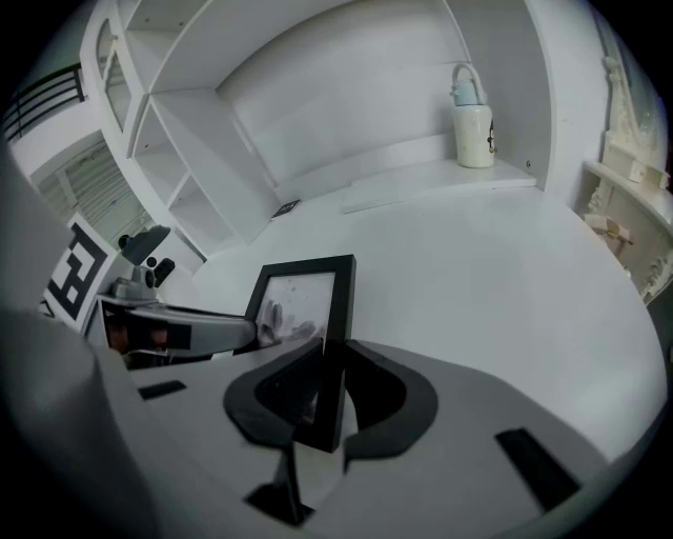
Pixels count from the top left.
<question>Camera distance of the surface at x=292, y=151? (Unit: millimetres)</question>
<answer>Close to 434 millimetres.</answer>
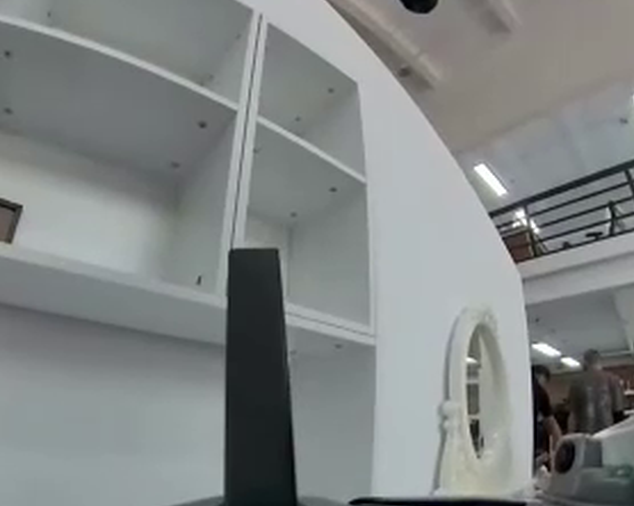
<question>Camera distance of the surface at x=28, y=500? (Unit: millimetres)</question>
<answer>Close to 316 millimetres.</answer>
